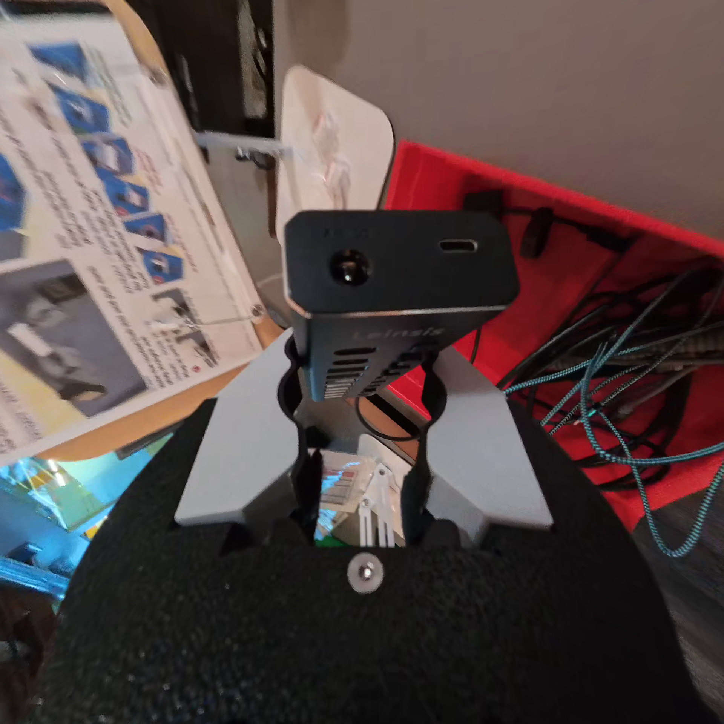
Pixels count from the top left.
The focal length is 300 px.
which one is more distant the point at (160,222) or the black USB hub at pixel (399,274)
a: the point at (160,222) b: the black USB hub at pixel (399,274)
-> a: the point at (160,222)
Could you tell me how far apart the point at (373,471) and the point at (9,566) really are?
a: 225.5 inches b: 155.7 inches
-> a: 225.5 inches
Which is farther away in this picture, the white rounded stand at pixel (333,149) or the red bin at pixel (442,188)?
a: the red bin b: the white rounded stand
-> b: the white rounded stand
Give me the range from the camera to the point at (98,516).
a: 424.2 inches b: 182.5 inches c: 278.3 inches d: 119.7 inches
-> b: 182.5 inches
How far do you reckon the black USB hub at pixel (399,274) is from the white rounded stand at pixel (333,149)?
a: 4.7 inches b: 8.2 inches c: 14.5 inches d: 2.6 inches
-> c: 14.5 inches
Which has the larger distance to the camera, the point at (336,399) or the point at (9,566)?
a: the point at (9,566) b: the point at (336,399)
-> a: the point at (9,566)
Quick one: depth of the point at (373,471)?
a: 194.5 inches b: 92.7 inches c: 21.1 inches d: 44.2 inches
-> c: 21.1 inches
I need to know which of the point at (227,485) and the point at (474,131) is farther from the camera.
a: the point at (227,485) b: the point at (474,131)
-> b: the point at (474,131)
